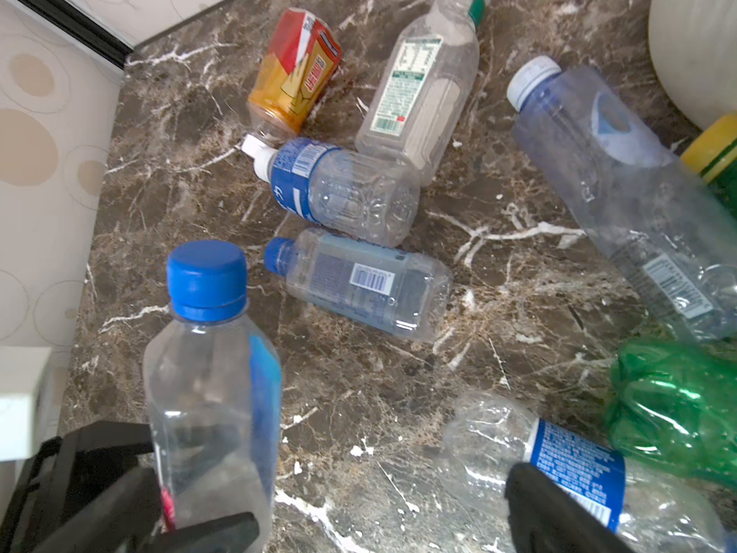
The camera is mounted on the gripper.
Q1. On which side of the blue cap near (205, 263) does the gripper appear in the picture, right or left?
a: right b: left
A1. a

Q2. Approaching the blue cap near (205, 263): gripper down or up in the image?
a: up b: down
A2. a

